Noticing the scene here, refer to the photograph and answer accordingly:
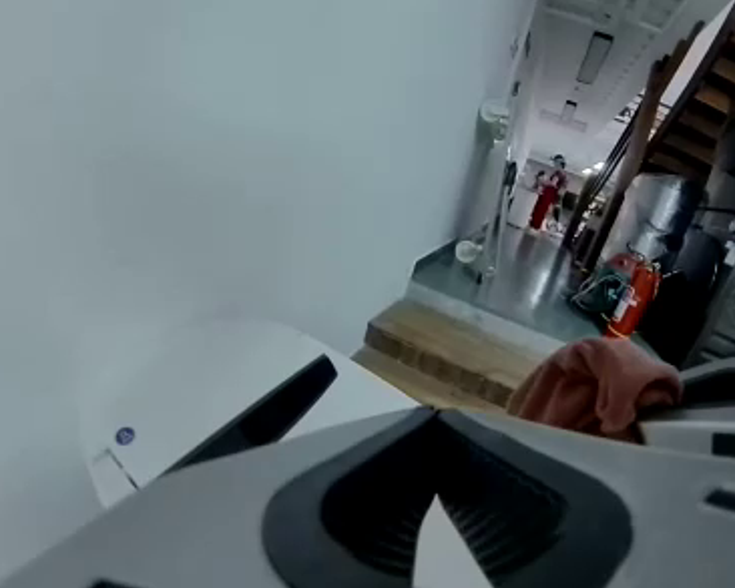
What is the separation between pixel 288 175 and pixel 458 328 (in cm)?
99.8

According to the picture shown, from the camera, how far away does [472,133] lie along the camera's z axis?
54.64 inches

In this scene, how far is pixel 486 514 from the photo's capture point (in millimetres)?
78

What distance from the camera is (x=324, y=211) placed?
68.4 cm

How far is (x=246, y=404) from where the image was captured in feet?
1.161

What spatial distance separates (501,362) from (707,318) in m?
1.079

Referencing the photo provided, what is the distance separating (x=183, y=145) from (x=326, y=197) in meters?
0.346

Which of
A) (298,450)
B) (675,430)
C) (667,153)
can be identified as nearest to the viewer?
(298,450)

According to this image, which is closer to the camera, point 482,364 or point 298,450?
point 298,450

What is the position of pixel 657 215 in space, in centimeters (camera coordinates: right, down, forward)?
(190.7, -49.8, 139.3)

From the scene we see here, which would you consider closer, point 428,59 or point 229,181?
point 229,181

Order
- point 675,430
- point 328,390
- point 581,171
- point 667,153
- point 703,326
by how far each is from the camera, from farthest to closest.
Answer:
point 581,171
point 667,153
point 703,326
point 328,390
point 675,430

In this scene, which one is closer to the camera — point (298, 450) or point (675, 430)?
point (298, 450)

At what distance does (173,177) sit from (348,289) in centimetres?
63.0

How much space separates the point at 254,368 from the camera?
0.415 metres

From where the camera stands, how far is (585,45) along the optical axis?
6.268 feet

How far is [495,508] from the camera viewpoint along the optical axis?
0.074 meters

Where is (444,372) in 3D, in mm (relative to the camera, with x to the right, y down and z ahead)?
(282, 300, 1102)

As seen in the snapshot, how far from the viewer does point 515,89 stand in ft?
3.807

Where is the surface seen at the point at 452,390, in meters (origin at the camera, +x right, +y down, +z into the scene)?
(0.306, 0.365, 1.076)

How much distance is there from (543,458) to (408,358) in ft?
3.670

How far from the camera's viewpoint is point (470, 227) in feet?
7.348

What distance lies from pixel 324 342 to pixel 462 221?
4.691 ft
